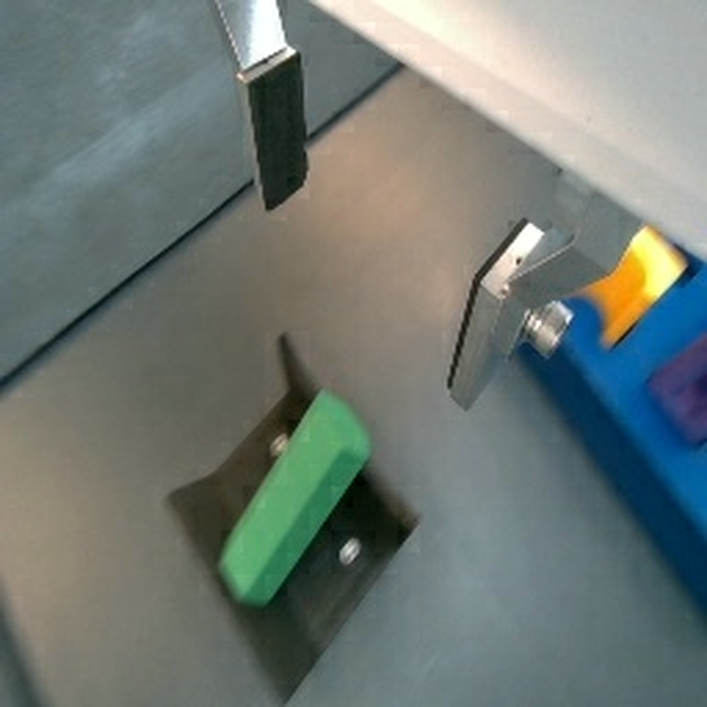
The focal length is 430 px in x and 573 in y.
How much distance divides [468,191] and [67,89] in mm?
345

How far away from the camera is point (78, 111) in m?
0.333

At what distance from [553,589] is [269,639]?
7.72 inches

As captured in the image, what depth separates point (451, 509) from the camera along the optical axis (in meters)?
0.316

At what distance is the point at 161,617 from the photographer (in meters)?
0.287

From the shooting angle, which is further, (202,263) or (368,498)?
(202,263)

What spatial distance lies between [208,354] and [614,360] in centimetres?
30.6

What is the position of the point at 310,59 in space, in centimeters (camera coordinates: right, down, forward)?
(-3.4, -21.5, 41.7)

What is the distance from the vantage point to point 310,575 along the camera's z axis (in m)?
0.292

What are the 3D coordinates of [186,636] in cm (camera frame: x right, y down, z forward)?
(-10.5, 14.1, 28.3)

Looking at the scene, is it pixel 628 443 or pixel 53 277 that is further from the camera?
pixel 53 277

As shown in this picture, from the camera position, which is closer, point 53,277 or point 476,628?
point 476,628

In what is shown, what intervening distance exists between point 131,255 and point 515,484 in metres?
0.341

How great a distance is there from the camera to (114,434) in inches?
12.86

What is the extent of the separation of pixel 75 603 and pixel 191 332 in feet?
0.541

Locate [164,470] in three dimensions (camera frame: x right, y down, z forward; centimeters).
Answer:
(-13.5, 6.6, 31.9)

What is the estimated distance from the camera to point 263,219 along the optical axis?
39.7 centimetres

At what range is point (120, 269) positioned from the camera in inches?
14.23

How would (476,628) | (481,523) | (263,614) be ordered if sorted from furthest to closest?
(481,523) → (476,628) → (263,614)

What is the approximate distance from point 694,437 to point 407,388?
193 mm

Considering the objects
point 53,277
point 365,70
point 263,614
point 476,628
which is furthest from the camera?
point 365,70

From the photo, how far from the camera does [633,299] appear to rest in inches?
10.96

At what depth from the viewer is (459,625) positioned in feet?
0.952
